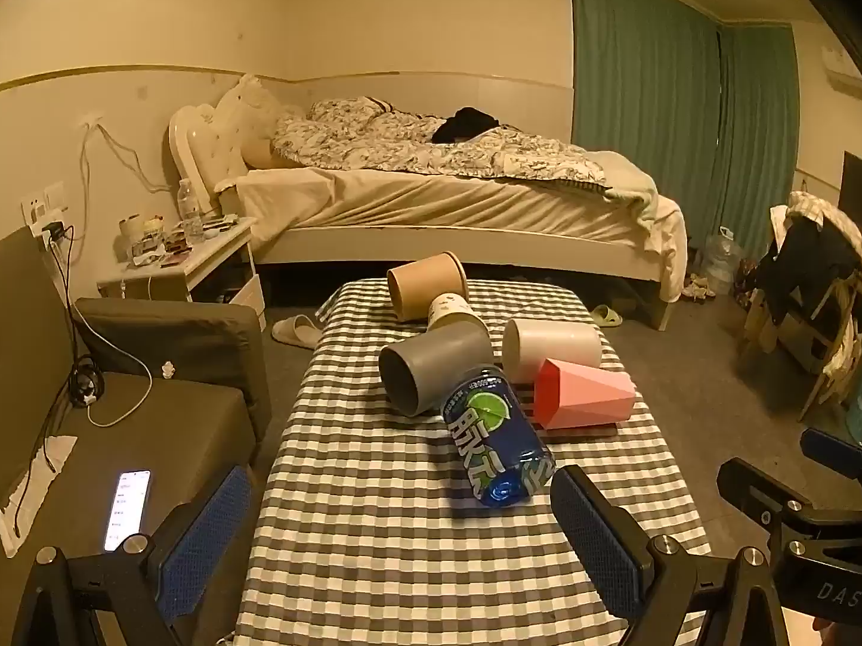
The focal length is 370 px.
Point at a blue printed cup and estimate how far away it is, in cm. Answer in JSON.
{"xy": [497, 438], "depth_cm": 25.8}
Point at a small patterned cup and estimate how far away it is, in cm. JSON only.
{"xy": [452, 310], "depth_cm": 39.3}
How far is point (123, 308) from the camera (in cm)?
69.1
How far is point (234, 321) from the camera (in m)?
0.67
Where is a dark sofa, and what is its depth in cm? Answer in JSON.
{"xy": [115, 408], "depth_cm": 62.8}
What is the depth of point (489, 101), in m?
2.10
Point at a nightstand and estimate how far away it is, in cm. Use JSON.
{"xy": [187, 253], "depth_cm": 89.7}
